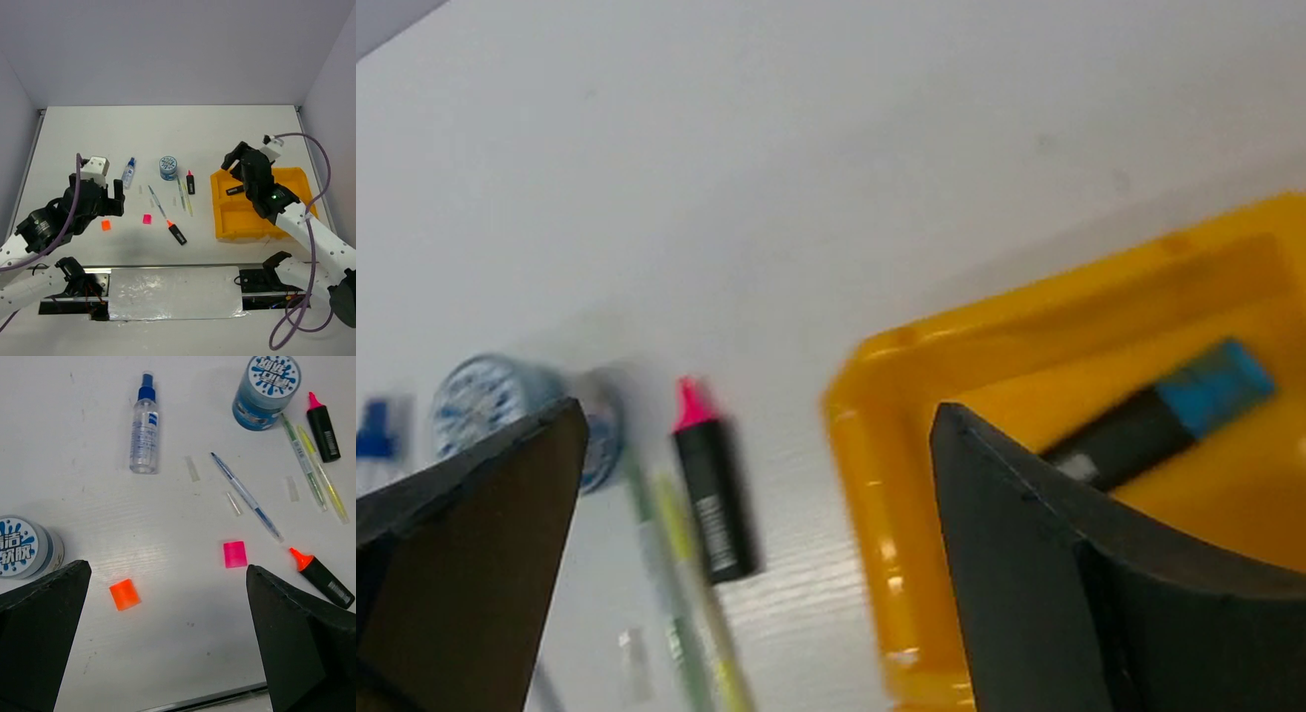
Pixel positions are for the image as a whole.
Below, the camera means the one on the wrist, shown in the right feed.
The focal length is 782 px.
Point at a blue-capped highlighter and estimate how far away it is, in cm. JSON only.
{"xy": [1153, 416], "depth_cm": 27.7}
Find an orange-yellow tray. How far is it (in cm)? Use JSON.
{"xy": [871, 446], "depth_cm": 29.9}
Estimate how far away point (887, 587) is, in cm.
28.3
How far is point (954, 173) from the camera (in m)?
0.356
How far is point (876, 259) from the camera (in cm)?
36.3
